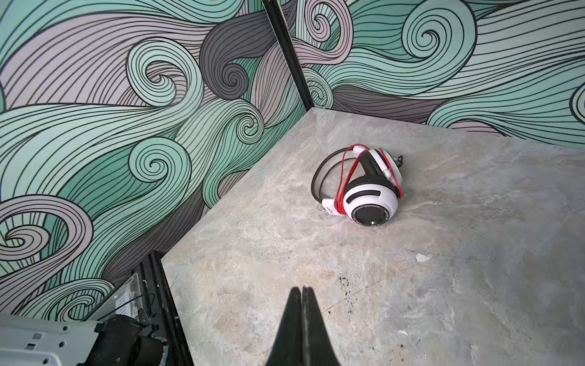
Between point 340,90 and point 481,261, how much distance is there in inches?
22.46

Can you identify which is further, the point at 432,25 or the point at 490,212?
the point at 432,25

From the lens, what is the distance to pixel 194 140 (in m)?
0.628

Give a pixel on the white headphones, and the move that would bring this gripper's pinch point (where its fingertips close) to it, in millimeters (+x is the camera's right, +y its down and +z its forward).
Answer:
[364, 186], offset (113, -39, 271)

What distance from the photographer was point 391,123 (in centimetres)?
58.6

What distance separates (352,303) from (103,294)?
28.37 inches

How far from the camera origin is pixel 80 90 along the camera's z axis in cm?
44.8

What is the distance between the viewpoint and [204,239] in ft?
1.940

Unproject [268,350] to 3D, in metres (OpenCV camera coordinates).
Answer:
(-0.010, 0.051, 0.066)

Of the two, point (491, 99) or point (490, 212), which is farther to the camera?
point (491, 99)

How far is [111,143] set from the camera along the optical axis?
1.668 ft

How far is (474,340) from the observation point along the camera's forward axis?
269mm

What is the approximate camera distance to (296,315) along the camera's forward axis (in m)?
0.074

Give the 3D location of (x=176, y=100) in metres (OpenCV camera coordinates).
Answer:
(-0.343, -0.205, 0.566)

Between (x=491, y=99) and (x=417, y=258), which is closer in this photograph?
(x=417, y=258)

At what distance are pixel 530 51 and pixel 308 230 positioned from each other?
0.497 m

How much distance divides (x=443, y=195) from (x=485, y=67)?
24.5 cm

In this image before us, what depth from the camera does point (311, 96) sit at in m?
0.822
